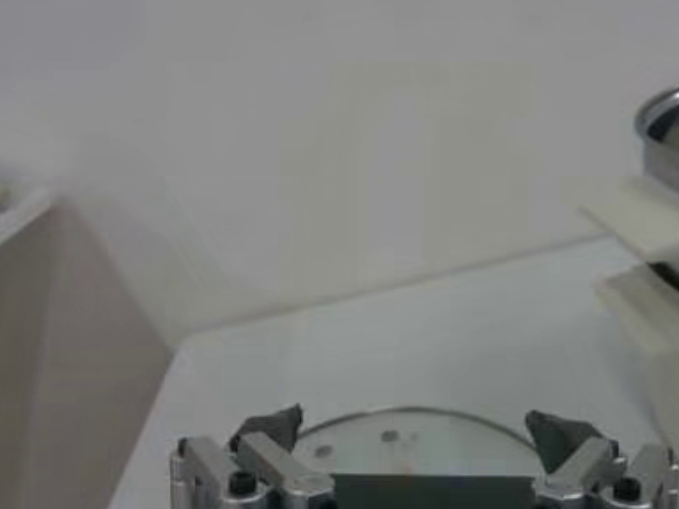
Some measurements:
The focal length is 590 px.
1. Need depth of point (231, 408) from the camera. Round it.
55 cm
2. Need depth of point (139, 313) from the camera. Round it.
72 cm
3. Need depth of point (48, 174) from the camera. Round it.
65 cm
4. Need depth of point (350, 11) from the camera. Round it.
57 cm
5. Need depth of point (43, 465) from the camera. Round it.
81 cm
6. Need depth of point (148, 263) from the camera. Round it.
69 cm
